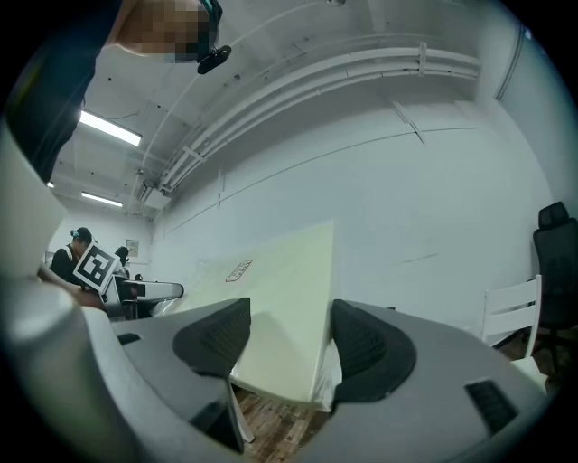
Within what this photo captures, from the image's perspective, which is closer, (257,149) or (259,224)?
(259,224)

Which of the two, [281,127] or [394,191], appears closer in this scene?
[394,191]

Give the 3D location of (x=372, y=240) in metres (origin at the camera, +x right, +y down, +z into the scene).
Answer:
(0.601, 0.060, 0.906)

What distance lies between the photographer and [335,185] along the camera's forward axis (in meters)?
1.091

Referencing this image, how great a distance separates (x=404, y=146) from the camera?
2.788 feet

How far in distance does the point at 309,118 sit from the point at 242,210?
1.380 meters

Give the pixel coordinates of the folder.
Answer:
[279,288]

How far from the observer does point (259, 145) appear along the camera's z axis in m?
1.621

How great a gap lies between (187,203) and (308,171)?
98.50 inches

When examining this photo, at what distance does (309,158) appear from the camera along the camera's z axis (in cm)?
124.6

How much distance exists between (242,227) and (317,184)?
0.930 metres

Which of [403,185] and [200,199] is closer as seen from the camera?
[403,185]

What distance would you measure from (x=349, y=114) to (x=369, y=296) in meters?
1.752

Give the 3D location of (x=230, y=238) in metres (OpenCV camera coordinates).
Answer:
(-0.721, 0.066, 1.563)

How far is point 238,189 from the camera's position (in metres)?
1.636

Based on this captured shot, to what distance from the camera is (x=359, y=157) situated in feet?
3.353

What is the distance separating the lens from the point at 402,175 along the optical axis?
848 mm

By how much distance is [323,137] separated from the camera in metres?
1.214
